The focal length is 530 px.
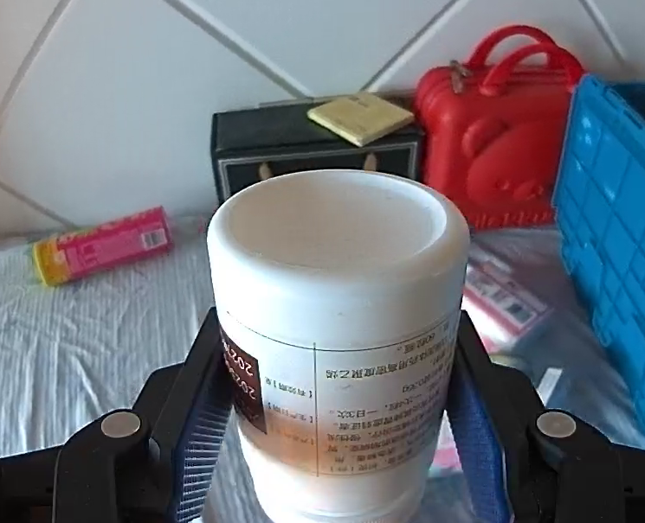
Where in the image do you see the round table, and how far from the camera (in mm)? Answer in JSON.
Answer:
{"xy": [22, 371], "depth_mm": 624}

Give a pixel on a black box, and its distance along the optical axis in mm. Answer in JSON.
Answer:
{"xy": [299, 153], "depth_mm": 665}

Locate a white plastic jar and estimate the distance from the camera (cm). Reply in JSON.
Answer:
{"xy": [338, 328], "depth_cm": 8.4}

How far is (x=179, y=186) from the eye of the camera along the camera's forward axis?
828 millimetres

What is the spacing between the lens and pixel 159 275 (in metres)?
0.753

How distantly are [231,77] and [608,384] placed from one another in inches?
25.55

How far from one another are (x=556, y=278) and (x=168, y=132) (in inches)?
23.93

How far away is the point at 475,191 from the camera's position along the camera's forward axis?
709 millimetres

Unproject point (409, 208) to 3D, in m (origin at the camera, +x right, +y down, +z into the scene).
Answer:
(0.016, -0.010, 0.097)

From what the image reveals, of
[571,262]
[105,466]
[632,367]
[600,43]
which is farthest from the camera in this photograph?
[600,43]

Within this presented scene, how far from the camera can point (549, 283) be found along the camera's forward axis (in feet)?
2.331

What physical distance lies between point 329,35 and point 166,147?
29.8 cm

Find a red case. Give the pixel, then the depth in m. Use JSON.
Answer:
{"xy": [491, 130], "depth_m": 0.647}

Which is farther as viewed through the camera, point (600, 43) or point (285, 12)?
point (600, 43)

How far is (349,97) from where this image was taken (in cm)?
72.4

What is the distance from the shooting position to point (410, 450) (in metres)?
0.101

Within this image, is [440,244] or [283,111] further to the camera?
[283,111]

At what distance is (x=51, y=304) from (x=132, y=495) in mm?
736

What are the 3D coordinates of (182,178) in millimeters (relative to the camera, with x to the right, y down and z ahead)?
(-223, -127, 819)

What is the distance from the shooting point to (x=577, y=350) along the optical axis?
2.044 ft

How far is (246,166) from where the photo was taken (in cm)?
66.8
